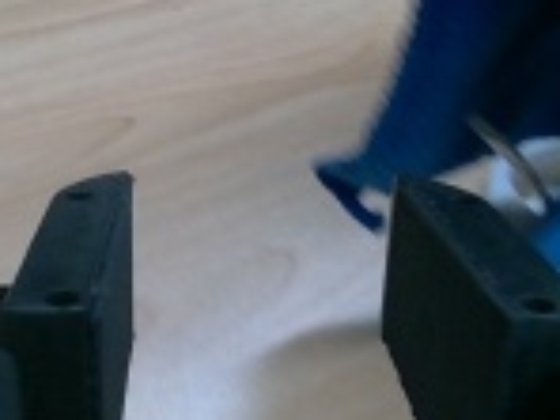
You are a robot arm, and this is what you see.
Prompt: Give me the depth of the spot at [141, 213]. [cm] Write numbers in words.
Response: Twenty-three centimetres

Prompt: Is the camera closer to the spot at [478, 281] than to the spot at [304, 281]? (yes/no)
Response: Yes

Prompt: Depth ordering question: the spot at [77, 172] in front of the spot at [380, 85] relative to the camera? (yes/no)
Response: Yes

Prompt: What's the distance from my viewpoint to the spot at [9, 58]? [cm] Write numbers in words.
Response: Twenty-five centimetres

